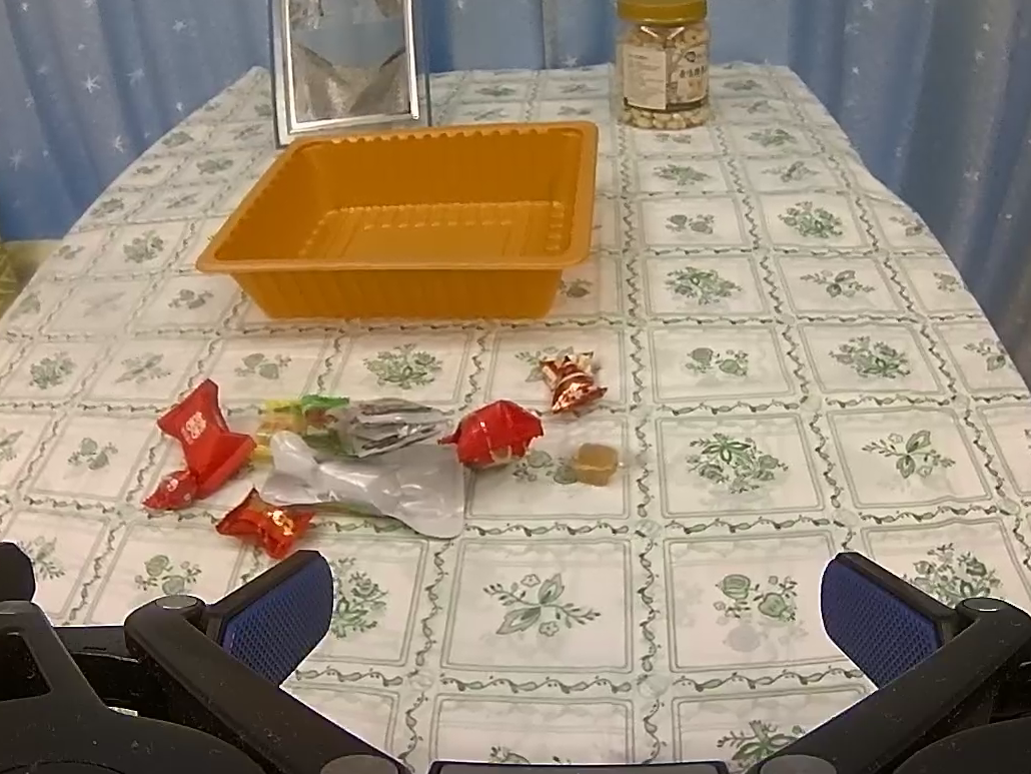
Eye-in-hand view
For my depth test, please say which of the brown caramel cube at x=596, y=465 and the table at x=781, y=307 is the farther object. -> the table
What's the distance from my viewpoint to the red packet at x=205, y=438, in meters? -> approx. 0.399m
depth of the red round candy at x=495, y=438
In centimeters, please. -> approx. 37.4cm
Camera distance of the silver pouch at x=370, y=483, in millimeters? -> approx. 374mm
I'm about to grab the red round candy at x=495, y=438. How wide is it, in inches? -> approx. 1.2in
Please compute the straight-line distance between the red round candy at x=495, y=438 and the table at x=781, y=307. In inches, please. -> approx. 9.6in
